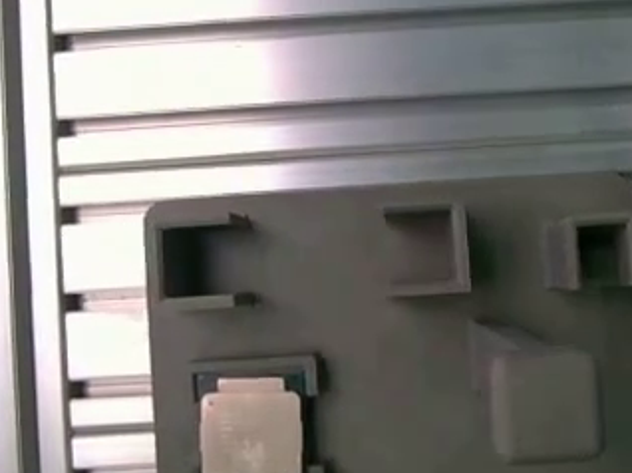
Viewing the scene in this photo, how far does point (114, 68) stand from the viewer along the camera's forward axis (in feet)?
1.216

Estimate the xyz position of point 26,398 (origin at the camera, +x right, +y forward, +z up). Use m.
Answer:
(-0.131, 0.370, -0.074)

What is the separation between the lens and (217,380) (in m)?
0.340

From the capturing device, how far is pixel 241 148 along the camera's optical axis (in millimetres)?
364

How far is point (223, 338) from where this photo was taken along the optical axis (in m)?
0.355

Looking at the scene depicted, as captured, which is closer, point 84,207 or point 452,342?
point 452,342

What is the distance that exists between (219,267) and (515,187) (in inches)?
5.38

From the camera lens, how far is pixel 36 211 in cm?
37.1

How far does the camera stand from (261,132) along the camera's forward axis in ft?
1.192

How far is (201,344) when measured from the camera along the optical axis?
356 mm

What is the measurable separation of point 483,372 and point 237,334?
115mm

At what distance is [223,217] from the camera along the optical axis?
0.319 m

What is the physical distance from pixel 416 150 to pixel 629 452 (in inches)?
6.46

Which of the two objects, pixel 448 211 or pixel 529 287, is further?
pixel 529 287

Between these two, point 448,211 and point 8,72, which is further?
point 8,72

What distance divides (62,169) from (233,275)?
0.094m

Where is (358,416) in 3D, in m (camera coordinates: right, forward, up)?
(0.019, 0.347, -0.079)

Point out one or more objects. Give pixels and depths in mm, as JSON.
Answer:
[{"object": "fixture", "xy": [408, 352], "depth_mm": 346}, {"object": "cpu", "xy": [247, 434], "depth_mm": 336}]
